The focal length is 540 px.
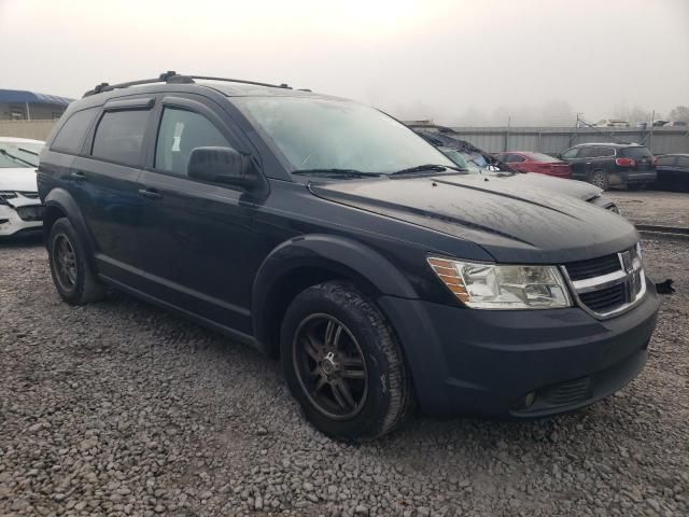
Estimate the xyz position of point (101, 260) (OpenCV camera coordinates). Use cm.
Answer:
(-184, 1, 409)

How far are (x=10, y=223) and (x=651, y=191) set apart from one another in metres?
16.7

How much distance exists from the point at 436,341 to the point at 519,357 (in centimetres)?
32

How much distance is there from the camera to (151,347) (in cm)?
374

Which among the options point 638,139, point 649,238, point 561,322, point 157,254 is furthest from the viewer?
point 638,139

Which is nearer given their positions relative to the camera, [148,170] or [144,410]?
[144,410]

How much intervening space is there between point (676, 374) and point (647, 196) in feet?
42.8

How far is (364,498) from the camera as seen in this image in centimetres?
223

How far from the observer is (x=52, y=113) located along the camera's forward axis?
38.8 m

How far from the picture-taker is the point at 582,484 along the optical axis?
2.31 metres

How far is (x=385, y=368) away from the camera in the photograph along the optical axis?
232 cm

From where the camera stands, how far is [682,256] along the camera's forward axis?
6406 millimetres

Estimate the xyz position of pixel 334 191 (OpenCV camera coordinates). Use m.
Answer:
(-0.05, -0.33, 2.68)

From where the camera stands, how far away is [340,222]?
249 centimetres

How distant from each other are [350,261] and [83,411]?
1.69 metres

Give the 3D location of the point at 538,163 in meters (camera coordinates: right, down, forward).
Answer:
(5.83, -2.86, 16.17)

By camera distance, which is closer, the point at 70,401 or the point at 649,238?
the point at 70,401

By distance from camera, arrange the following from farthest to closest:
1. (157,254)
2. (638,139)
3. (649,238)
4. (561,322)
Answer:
(638,139) > (649,238) > (157,254) > (561,322)

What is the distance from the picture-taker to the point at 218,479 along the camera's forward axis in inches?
92.0

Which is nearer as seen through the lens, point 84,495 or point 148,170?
point 84,495

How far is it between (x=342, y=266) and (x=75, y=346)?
7.62 ft

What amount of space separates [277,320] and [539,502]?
1.51 m

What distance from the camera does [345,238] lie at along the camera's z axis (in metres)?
2.46
